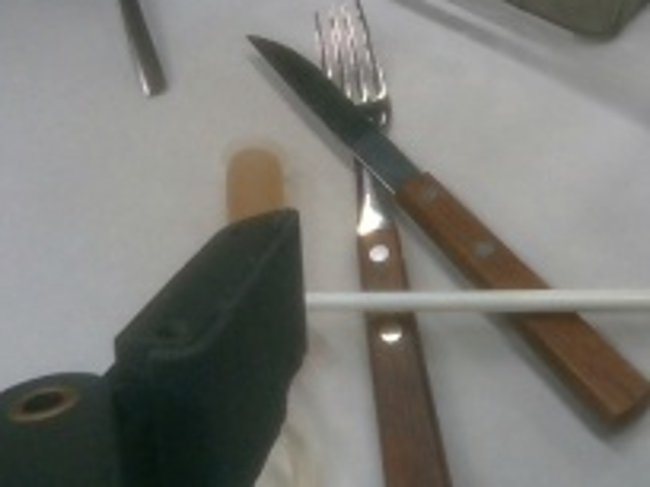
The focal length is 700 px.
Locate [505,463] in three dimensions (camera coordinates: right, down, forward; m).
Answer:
(0.045, 0.056, 0.172)

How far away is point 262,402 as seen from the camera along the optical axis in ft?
0.29

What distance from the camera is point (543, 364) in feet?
0.60

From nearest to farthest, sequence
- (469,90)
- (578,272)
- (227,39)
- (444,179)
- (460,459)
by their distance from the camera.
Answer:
(460,459) → (578,272) → (444,179) → (469,90) → (227,39)

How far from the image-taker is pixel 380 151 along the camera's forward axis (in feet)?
0.77

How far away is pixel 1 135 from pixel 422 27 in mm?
170

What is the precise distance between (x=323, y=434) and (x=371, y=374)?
21 mm

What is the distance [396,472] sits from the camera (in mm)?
168

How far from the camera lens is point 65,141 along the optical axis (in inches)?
11.16

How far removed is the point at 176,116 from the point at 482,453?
6.86 inches

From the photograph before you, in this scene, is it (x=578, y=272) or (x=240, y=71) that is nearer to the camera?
(x=578, y=272)

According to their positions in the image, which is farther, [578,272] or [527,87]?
[527,87]

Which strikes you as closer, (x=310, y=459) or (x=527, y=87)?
(x=310, y=459)

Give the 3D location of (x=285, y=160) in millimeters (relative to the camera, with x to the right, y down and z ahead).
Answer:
(-13, -29, 252)

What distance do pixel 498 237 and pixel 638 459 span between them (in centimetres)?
7.7

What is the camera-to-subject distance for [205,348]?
0.233 ft

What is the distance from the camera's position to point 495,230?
21.3cm

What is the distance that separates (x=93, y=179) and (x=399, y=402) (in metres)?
0.15

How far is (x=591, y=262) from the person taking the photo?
19.8 centimetres

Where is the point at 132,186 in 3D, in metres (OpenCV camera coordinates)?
(-0.066, -0.021, 0.261)

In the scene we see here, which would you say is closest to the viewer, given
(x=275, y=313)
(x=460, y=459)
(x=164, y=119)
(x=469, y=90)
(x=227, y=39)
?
(x=275, y=313)

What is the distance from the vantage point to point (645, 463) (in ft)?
0.53

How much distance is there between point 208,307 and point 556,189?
165 millimetres
